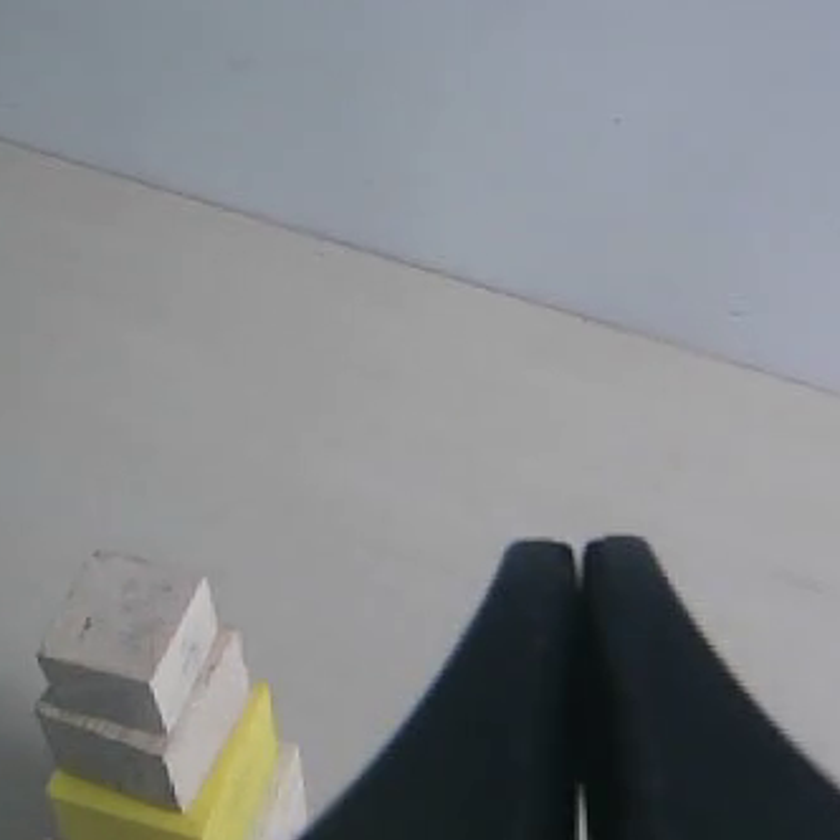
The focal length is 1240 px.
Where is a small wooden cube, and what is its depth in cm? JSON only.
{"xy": [125, 648], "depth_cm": 39.9}
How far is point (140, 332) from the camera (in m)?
0.792
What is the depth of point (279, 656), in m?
0.648
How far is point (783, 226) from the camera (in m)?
0.720
